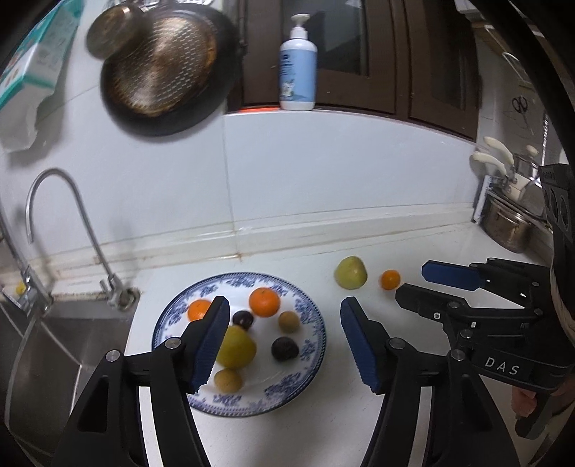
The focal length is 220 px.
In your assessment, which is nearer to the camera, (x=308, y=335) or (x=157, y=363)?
(x=157, y=363)

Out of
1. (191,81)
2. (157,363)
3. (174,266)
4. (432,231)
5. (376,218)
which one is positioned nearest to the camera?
(157,363)

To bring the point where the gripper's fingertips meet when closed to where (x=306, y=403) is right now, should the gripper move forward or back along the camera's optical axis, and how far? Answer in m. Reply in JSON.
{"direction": "forward", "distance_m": 0.053}

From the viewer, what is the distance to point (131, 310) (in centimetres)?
29.1

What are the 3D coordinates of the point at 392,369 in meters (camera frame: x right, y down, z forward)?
(0.039, 0.045, 0.064)

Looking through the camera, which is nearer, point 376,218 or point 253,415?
point 253,415

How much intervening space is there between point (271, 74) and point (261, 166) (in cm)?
18.2

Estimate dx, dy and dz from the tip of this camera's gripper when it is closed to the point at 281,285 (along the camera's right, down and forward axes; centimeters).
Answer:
(-0.5, 2.5, 19.0)

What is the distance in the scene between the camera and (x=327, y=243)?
0.43 metres

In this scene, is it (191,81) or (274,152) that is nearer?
(191,81)

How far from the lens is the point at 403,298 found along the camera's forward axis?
13.2 cm

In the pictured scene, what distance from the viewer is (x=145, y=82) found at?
18.9 cm

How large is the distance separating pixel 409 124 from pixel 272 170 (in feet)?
1.00

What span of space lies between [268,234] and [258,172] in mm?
111

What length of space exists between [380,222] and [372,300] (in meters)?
0.20

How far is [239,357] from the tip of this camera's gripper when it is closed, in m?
0.12

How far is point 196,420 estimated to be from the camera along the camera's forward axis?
0.16m

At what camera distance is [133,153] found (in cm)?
27.1

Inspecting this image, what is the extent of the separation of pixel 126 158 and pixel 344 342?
423mm

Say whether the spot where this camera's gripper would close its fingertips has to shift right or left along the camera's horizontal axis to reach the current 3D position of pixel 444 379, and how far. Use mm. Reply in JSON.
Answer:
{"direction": "right", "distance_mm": 57}

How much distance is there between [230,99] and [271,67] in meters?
0.10

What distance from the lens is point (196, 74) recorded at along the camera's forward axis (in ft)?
0.68

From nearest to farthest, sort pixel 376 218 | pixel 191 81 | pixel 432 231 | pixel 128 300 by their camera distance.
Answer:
pixel 191 81 < pixel 128 300 < pixel 376 218 < pixel 432 231

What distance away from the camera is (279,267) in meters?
0.38

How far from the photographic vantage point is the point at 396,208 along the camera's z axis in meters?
0.45

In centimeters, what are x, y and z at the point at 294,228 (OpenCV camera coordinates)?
(1.8, -2.9, 40.3)

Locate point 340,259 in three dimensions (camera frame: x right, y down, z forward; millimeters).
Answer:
(99, 28, 388)
